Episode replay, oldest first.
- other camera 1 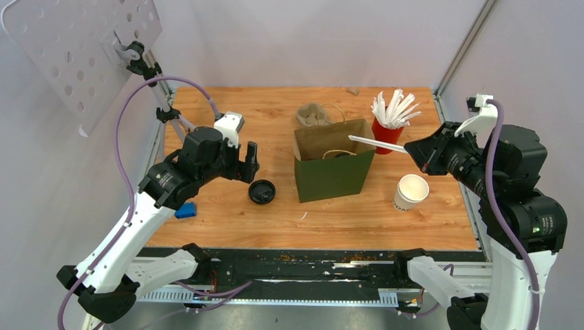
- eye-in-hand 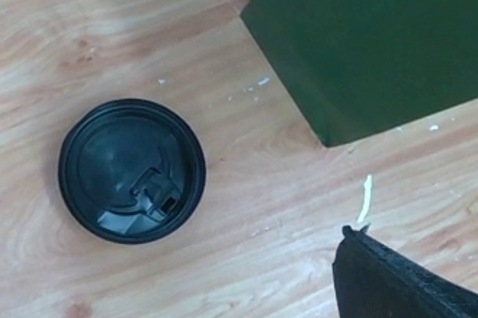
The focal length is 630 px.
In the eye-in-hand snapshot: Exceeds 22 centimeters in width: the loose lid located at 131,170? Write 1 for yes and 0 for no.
0

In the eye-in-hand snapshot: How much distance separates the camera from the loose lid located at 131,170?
~40.3 centimeters.

